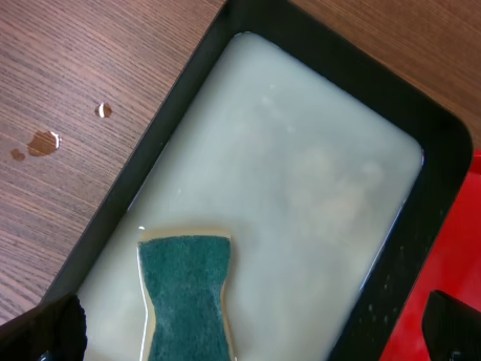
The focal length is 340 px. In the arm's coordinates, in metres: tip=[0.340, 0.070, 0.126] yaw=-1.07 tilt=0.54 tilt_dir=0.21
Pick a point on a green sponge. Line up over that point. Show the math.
Green sponge: at (184, 258)
Where the gripper would land: (221, 258)
Gap right in the picture ~ -0.021 m
Gap up in the picture ~ 0.000 m
Picture right, in the arm's axes = (cos(yaw), sin(yaw)) = (cos(-1.07), sin(-1.07)) = (0.480, -0.877)
Picture up, in the arm's axes = (-sin(yaw), cos(yaw)) = (0.877, 0.480)
Move = gap right * picture right + gap up * picture up = -0.021 * (0.480, -0.877) + 0.000 * (0.877, 0.480) = (-0.010, 0.018) m
Target = tip + move = (0.340, 0.070) + (-0.010, 0.018) = (0.330, 0.088) m
Length of the move = sqrt((-0.010)**2 + 0.018**2) = 0.021 m
Lined up already (within 0.02 m)? 0.021 >= 0.02, so no
